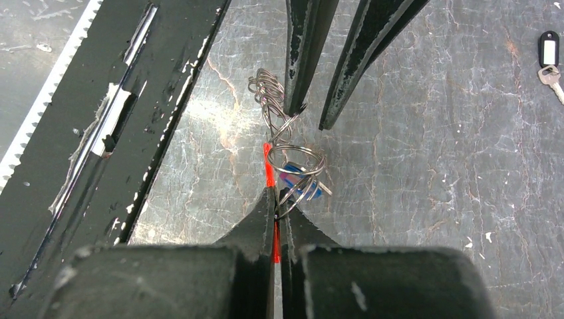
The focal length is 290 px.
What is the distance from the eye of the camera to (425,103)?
1.062ft

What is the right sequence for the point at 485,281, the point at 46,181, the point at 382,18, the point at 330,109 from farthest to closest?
the point at 485,281, the point at 46,181, the point at 330,109, the point at 382,18

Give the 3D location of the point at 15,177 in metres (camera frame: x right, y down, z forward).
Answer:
(-0.245, 0.016, 0.264)

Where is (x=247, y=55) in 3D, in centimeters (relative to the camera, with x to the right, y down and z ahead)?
(-3.5, -11.3, 31.0)

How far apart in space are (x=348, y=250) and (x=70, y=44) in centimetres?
36.0

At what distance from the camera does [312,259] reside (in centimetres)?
3.5

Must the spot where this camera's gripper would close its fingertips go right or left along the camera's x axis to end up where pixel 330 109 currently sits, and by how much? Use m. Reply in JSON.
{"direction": "right", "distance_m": 0.021}

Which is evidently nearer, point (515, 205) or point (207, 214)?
point (207, 214)

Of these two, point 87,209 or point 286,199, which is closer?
point 286,199

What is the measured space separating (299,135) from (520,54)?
29.5 cm

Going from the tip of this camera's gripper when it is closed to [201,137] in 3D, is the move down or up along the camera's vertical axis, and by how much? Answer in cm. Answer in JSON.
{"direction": "up", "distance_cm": 4.0}

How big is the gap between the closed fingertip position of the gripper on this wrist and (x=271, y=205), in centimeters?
3.3

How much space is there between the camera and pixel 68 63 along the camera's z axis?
0.937 ft

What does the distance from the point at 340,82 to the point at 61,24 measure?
32.8cm

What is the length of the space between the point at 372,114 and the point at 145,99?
0.240 metres

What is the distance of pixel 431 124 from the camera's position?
1.051ft

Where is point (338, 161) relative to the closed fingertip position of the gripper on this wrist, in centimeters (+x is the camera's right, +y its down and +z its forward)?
(6.2, -1.6, 15.3)

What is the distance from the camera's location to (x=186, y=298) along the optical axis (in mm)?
30

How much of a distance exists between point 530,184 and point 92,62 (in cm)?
49.0

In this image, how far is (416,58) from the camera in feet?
1.088

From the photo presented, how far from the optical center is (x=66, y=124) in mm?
276

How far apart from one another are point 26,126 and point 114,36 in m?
0.121

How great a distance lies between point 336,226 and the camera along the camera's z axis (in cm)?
29.1

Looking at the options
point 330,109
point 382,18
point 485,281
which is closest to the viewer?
point 382,18

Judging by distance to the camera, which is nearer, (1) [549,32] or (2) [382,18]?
(2) [382,18]

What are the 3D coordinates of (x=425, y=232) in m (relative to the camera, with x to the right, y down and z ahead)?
(0.153, 0.076, 0.300)

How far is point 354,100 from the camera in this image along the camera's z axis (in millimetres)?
315
